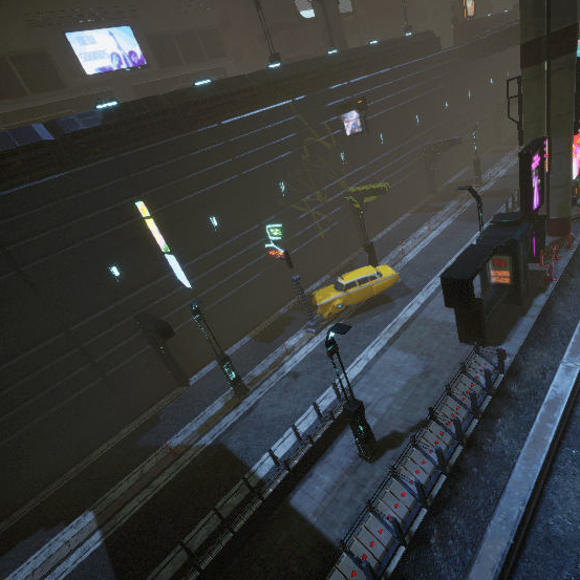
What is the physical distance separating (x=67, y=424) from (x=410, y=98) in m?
35.4

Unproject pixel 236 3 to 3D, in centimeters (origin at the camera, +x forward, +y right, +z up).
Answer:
(3641, -538, 2941)

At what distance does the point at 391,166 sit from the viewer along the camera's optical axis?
98.7 feet

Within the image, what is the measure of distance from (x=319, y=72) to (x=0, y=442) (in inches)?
1104

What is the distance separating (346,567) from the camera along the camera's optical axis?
811cm

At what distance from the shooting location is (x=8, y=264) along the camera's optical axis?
14462mm

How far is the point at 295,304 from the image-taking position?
23533 millimetres

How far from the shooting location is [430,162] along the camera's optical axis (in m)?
32.8

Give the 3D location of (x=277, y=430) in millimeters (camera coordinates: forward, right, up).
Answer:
(13866, -499, -5927)

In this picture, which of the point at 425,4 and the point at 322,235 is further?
the point at 425,4

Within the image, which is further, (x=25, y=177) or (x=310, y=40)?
(x=310, y=40)

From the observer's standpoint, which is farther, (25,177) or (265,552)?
(25,177)

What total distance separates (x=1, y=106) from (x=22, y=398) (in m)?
22.1

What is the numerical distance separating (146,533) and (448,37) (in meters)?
72.1

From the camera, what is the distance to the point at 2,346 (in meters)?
14.7

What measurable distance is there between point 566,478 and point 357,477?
6.28 metres

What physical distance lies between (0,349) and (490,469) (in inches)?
763

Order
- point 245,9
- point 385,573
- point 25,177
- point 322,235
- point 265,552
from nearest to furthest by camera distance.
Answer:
point 385,573
point 265,552
point 25,177
point 322,235
point 245,9

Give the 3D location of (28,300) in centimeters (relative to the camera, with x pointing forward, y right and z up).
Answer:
(1513, -1124, -50)

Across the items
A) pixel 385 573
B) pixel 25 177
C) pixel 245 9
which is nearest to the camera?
pixel 385 573

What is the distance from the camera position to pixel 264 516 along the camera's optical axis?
10557mm

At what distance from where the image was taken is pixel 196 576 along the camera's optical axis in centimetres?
921

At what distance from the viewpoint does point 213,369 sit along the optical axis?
19863 mm
